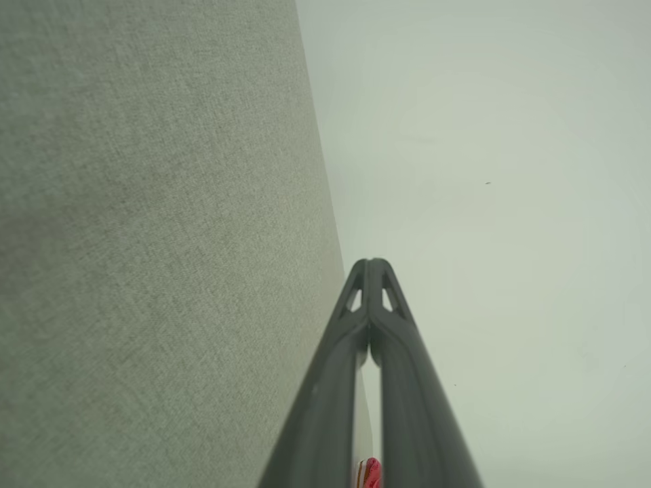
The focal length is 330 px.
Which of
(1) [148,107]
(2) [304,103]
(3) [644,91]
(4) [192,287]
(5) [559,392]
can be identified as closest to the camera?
(1) [148,107]

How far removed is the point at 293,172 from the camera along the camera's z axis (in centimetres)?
27.7

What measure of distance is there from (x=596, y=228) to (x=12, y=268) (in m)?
0.72

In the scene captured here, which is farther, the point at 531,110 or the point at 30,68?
the point at 531,110

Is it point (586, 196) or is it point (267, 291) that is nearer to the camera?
point (267, 291)

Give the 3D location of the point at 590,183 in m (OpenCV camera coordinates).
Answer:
(0.443, -0.102, 0.498)

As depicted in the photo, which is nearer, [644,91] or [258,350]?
[258,350]

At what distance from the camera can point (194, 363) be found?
0.563 feet

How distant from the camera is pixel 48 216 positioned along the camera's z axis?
11.3 centimetres

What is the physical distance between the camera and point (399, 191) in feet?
1.92

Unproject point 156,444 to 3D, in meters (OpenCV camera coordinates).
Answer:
(-0.074, 0.088, 0.153)

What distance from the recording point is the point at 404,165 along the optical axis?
55.8cm

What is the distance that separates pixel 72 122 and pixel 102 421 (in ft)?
0.36

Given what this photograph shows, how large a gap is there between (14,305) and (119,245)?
3.7 centimetres

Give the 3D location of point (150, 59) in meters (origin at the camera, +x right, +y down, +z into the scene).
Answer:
(-0.074, -0.079, 0.144)

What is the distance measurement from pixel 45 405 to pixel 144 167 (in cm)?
9.1

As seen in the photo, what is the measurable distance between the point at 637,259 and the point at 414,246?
41.6cm

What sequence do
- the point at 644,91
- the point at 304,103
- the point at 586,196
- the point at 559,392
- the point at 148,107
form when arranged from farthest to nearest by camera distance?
the point at 559,392 > the point at 586,196 > the point at 644,91 > the point at 304,103 > the point at 148,107

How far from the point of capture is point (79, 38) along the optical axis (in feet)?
0.38

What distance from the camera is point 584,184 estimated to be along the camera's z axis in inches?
19.76

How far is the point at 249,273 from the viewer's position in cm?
21.2

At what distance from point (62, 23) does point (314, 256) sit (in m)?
0.24

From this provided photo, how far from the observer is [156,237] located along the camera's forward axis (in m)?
0.15
